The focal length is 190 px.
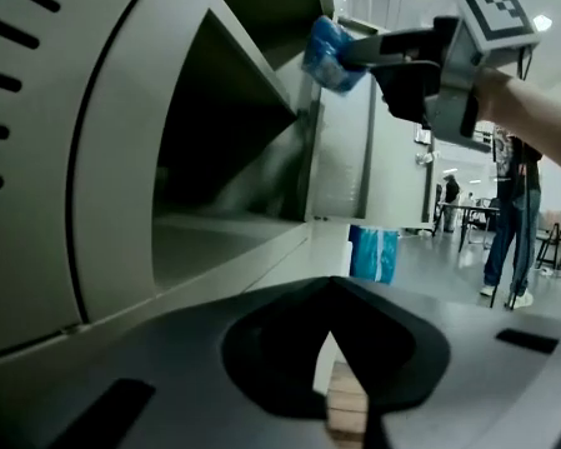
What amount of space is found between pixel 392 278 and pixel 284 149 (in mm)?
1534

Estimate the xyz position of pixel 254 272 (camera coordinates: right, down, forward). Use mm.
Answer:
(-22, 39, 162)

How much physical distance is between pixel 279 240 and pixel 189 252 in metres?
0.093

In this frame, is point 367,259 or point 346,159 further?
point 367,259

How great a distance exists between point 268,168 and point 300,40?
0.302m

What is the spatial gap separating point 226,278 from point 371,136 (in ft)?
0.996

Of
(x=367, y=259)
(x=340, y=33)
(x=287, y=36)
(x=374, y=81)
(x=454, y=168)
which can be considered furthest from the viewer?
(x=454, y=168)

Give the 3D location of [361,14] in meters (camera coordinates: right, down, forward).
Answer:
(1.476, -4.461, 2.230)

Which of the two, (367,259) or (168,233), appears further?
(367,259)

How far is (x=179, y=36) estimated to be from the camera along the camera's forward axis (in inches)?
2.07

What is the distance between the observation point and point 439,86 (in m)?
0.100

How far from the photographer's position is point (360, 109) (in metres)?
0.272

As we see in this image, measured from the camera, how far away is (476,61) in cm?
5.6

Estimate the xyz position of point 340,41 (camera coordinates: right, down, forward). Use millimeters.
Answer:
(52, -187, 131)

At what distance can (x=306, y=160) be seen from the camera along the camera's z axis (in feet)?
0.956

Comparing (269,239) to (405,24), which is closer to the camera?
(269,239)

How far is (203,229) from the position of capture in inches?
8.01

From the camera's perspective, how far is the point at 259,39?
334mm

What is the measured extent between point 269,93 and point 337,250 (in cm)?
32.0

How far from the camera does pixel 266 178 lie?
37.0 centimetres

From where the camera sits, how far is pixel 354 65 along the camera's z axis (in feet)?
0.457

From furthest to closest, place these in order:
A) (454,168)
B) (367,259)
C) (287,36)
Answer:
1. (454,168)
2. (367,259)
3. (287,36)

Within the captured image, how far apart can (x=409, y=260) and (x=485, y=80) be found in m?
2.376
